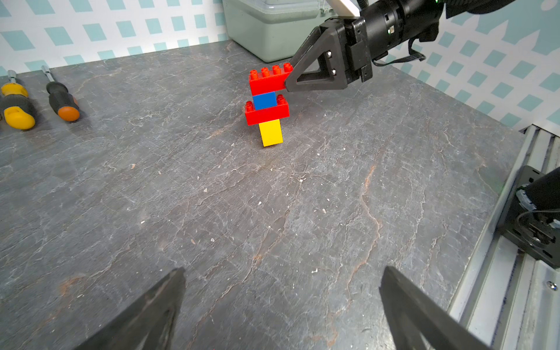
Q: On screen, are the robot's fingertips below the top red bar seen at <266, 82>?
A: yes
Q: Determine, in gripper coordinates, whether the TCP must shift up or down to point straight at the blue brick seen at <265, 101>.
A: up
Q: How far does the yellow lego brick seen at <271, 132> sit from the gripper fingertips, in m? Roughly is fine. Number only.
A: 0.25
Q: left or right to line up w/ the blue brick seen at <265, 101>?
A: left
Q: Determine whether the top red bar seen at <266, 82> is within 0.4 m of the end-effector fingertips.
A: yes
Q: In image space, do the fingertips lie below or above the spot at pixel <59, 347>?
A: above
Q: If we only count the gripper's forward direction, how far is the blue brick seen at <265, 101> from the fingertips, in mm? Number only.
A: 235
